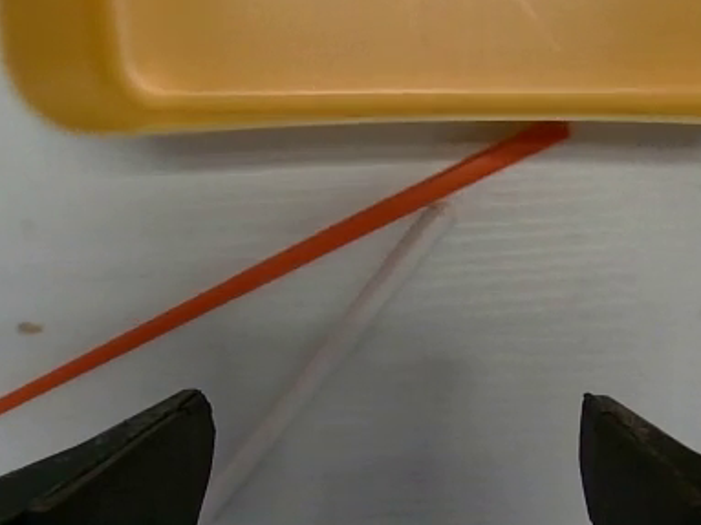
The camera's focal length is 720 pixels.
Tell me whether the jaws would still fall short of the red-orange chopstick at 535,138 once pushed 2 inches along their axis. Return a boolean. Answer: true
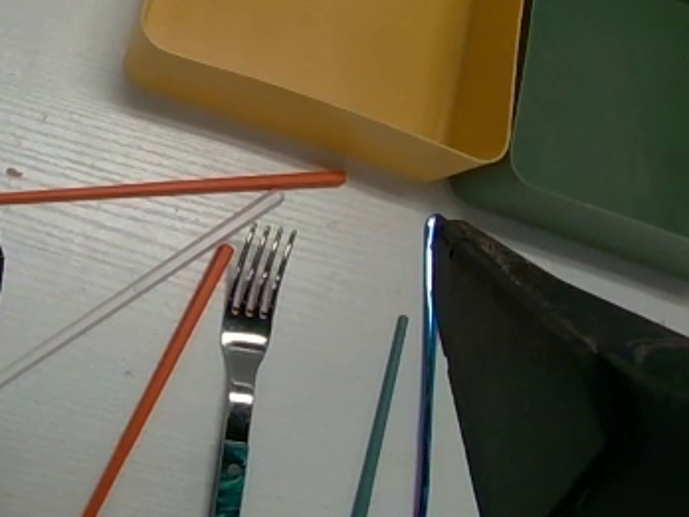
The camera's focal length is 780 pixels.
Tell me whether the jaws would still fall short of the green tray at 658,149 once pushed 18 inches along their axis. Return a boolean. Answer: false
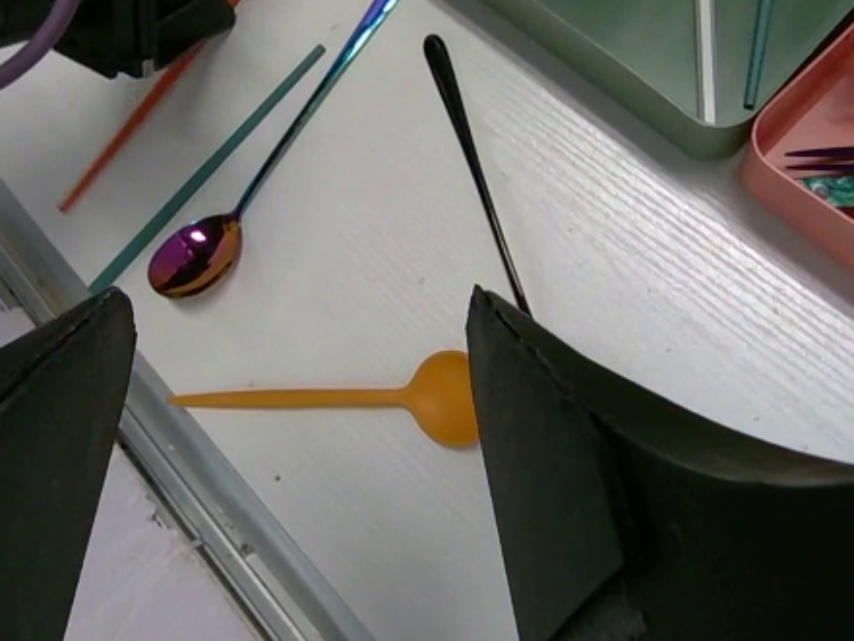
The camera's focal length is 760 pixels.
Tell me whether the jaws would still fall short of the teal tray chopstick at 157,225 once pushed 4 inches along their axis. Return a boolean. Answer: true
